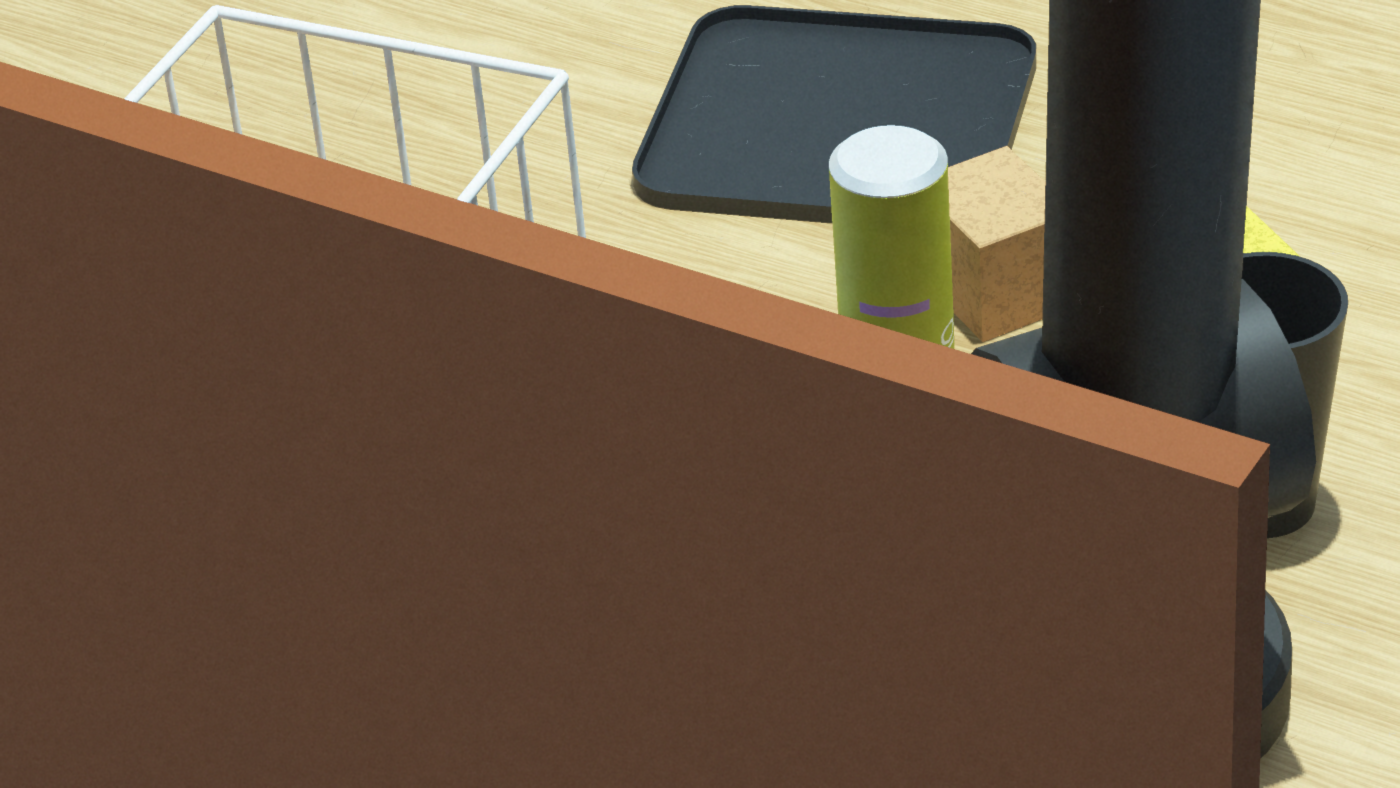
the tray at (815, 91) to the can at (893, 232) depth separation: 28 centimeters
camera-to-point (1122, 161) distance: 132 centimeters
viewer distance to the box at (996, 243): 171 centimeters
